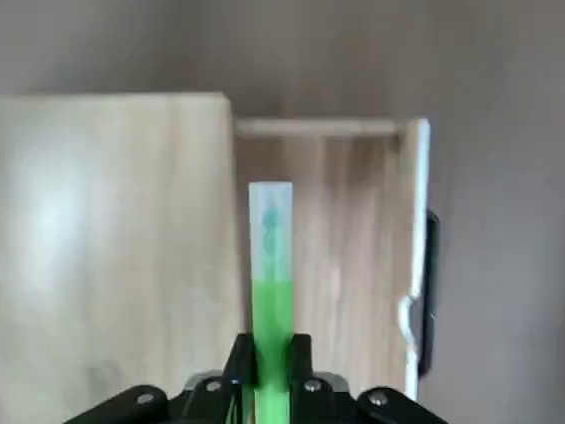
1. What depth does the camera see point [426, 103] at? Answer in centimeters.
46.6 centimeters.
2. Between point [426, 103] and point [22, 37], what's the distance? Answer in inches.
Around 17.5 inches.
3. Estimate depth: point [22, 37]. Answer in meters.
Roughly 0.414 meters from the viewpoint.
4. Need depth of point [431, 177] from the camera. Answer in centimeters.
It's about 47.8 centimeters away.
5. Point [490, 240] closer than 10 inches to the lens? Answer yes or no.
No
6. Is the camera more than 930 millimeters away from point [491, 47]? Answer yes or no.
No
